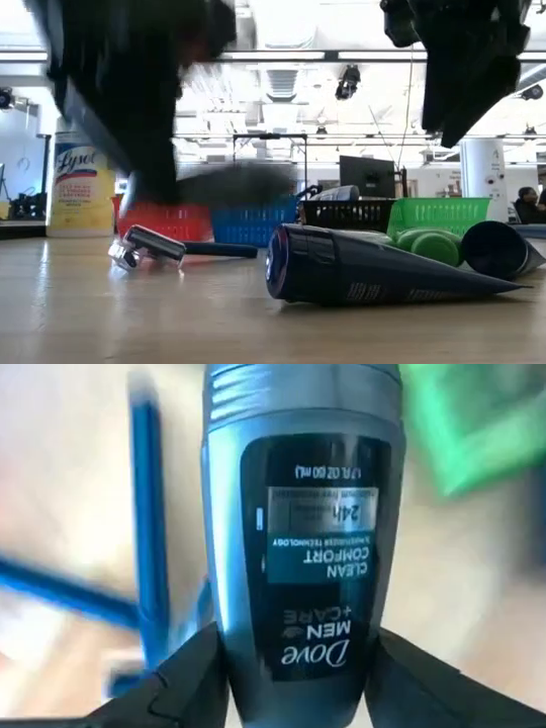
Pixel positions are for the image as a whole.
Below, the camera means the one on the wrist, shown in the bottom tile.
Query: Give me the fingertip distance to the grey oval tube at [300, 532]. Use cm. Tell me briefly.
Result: The distance separating the grey oval tube at [300, 532] from the fingertips is 4.6cm.
